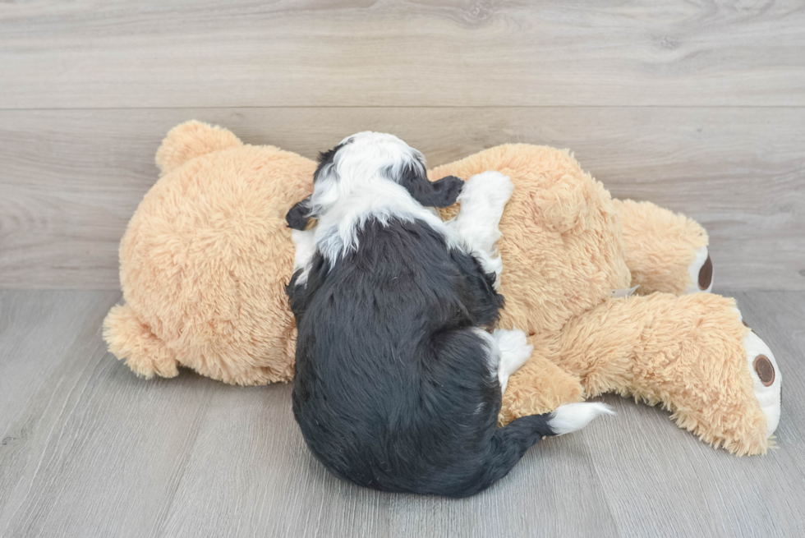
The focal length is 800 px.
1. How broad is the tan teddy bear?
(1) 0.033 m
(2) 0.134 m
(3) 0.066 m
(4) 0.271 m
4
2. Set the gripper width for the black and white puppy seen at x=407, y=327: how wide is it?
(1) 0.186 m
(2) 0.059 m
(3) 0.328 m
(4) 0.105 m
1
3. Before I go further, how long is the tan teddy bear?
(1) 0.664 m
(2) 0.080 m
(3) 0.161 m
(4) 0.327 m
1
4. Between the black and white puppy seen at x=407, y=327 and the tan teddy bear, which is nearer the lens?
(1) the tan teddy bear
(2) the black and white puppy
2
